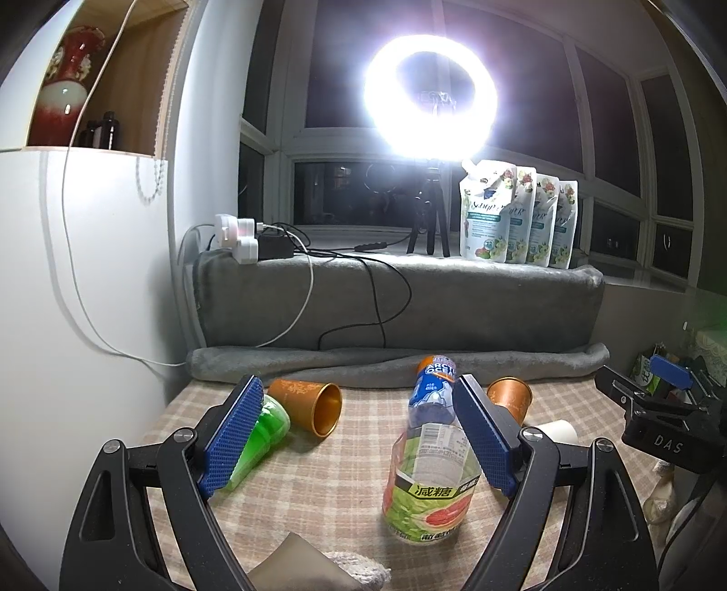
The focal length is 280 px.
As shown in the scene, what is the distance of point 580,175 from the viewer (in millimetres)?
1049

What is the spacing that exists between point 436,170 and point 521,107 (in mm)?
1099

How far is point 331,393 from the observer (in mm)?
360

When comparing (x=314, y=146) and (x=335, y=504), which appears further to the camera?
(x=314, y=146)

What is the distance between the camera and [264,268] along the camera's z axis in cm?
43.7

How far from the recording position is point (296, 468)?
279 millimetres

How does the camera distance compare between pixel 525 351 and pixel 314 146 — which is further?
pixel 314 146

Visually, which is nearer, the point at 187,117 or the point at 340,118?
the point at 187,117

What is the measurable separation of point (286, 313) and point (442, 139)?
441 millimetres

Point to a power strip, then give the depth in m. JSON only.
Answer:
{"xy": [240, 237], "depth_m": 0.420}

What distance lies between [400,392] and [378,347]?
85 mm

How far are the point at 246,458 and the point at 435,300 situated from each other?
0.359m

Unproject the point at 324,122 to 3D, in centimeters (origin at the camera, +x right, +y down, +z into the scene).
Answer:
(-14.5, -77.5, 102.2)

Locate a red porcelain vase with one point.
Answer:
(68,86)

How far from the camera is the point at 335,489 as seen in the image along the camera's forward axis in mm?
255

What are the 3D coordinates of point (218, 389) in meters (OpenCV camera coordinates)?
(-0.232, 0.144, 0.407)

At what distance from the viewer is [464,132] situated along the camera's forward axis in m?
0.456

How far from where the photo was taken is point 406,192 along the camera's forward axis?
1169 mm

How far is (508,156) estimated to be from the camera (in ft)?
3.439
